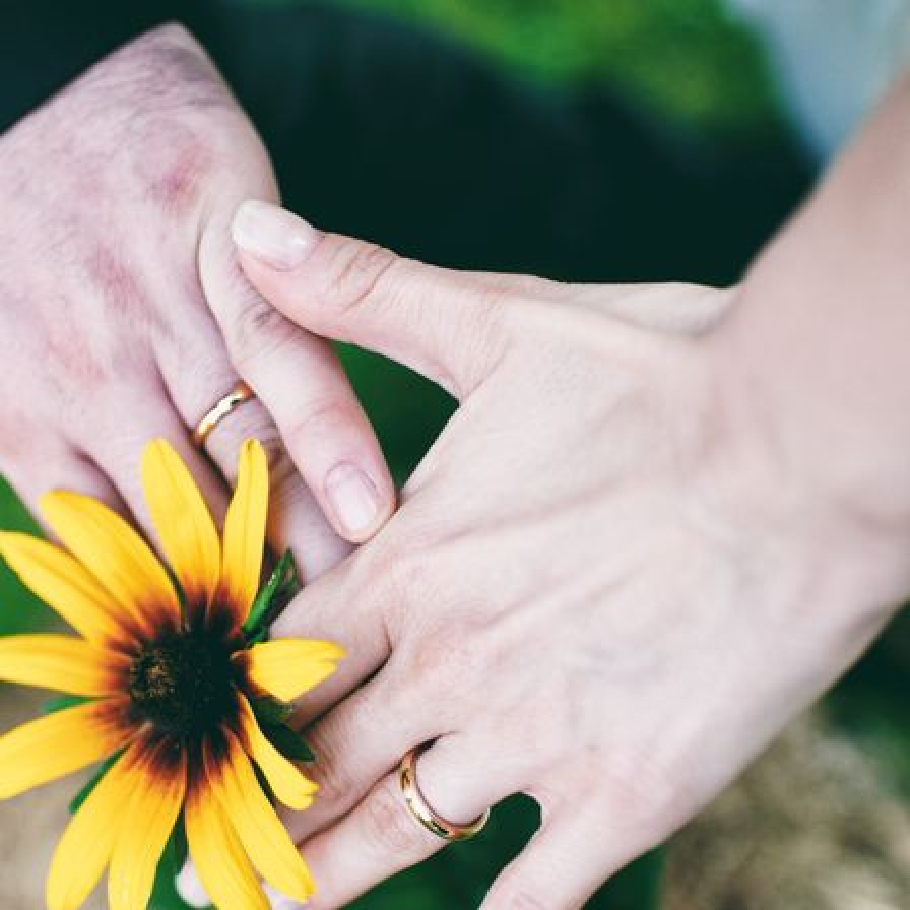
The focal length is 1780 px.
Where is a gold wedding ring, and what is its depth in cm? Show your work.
Position in the image: (427, 811)
Opposite edges: (401, 760), (464, 839)
Size in pixels = √((464 - 401)² + (839 - 760)²) = 101 px
Real size ≈ 1.9 cm
Distance = focal length · real size / size in pixels = 1780 · 1.9 / 101 = 33.5 cm
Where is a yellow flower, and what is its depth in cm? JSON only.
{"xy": [157, 697], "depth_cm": 32.0}
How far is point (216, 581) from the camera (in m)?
0.325
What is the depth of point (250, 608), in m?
0.320
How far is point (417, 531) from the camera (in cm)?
32.4
